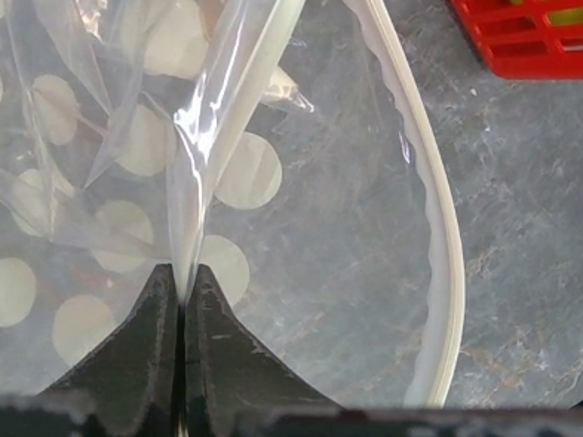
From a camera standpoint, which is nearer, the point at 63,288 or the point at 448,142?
the point at 63,288

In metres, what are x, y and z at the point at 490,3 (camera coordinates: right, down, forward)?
(0.104, -0.115, 0.357)

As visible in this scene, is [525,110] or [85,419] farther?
[525,110]

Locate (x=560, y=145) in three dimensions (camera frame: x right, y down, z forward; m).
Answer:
(0.166, -0.046, 0.431)

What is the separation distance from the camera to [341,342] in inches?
14.72

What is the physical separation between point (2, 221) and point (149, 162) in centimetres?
7.3

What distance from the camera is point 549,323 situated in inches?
17.24

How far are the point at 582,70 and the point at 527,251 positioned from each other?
0.428 ft

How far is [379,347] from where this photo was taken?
38.4 cm

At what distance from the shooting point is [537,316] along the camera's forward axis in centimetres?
43.3

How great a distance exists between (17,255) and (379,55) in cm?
22.4

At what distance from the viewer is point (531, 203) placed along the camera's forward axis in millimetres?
425

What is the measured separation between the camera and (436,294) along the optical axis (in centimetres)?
39.9

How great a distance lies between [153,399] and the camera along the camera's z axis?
0.076 metres

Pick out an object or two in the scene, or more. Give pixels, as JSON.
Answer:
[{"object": "stiffer whitish zipper strip", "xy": [447, 211]}]

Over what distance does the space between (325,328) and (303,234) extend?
5.5cm

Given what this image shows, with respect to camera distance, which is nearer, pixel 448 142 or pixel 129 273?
pixel 129 273

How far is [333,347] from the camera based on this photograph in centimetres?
37.1
